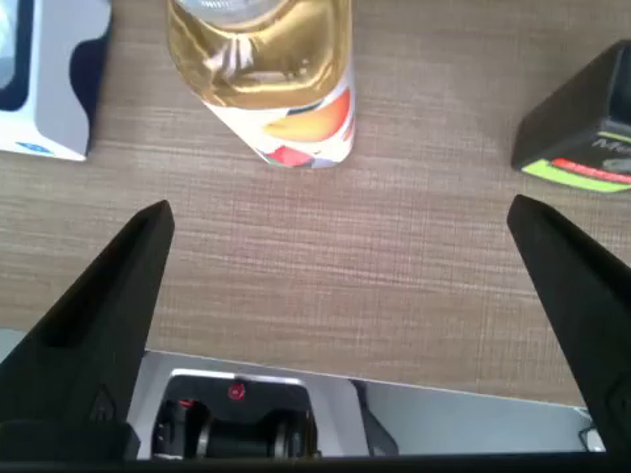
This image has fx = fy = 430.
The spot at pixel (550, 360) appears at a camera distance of 245 mm.
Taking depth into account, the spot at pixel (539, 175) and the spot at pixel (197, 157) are 209 mm apart.
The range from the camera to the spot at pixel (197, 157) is 279 mm.
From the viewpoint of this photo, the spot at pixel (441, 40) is 266 mm away.
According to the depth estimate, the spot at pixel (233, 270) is 270 mm from the camera.
